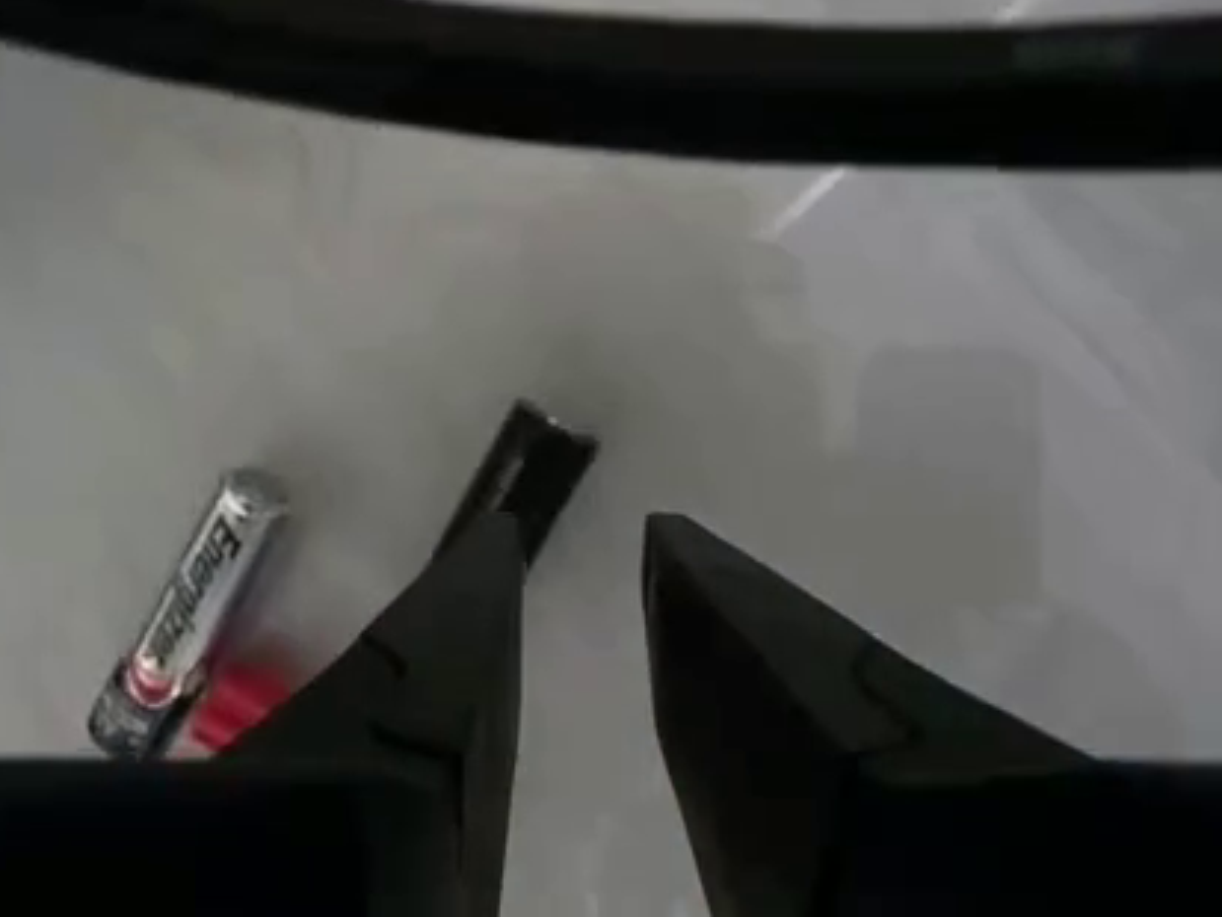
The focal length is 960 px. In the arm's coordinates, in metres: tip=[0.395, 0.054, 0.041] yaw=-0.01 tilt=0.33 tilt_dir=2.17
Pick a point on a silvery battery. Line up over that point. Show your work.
Silvery battery: pixel (161, 675)
Spot straight below the gripper: (598, 505)
Error right in the image: about -0.064 m
Error up in the image: about -0.025 m
Image right, in the arm's axes = (cos(yaw), sin(yaw)) = (cos(-0.01), sin(-0.01)) = (1.000, -0.010)
Image up, in the arm's axes = (-sin(yaw), cos(yaw)) = (0.010, 1.000)
Move = error right * image right + error up * image up = -0.064 * (1.000, -0.010) + (-0.025) * (0.010, 1.000) = (-0.064, -0.024) m
Target = tip + move = (0.395, 0.054) + (-0.064, -0.024) = (0.331, 0.030) m
Length of the move = sqrt((-0.064)^2 + (-0.024)^2) = 0.068 m
Lined up to begin with (within 0.02 m)? 0.068 >= 0.02, so no
